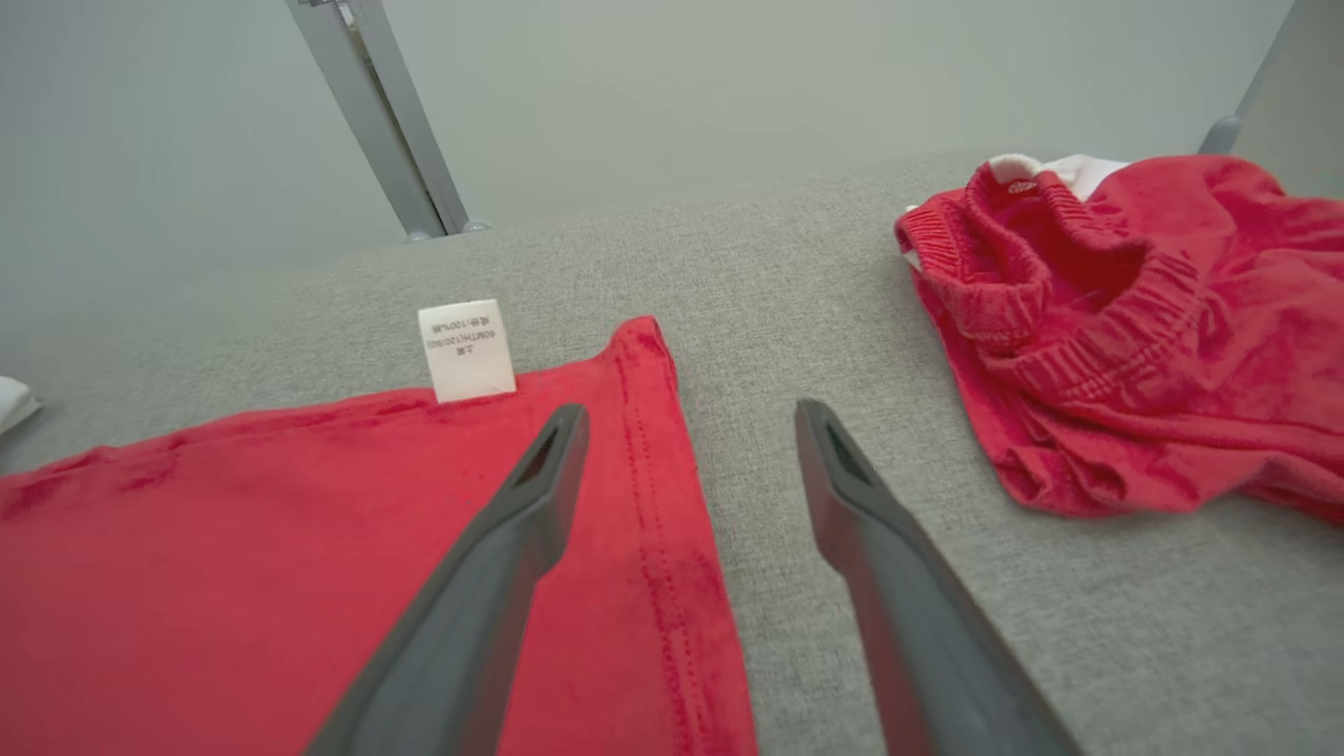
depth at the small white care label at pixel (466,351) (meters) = 0.174
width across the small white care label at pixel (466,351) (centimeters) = 2.7
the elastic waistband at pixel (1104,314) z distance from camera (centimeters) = 13.3
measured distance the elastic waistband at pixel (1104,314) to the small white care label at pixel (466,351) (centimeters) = 18.7
